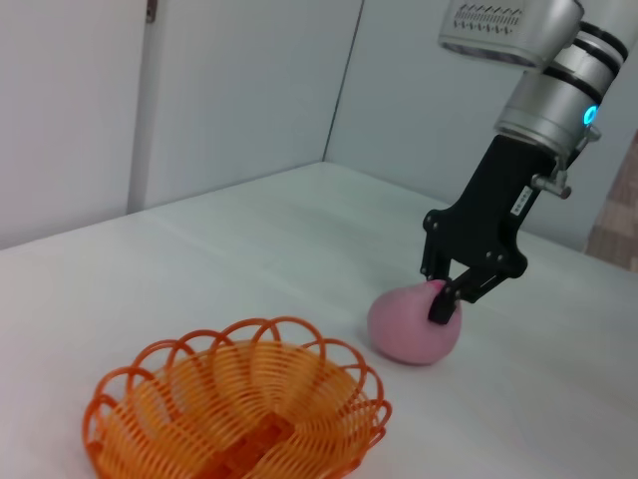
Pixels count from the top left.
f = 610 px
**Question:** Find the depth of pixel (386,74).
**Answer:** 33.3 in.

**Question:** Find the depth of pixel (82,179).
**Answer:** 20.3 in.

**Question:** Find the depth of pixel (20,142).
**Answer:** 17.8 in.

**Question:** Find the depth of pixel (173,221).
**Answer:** 23.1 in.

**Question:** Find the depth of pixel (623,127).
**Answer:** 29.3 in.

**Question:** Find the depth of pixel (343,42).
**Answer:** 32.5 in.

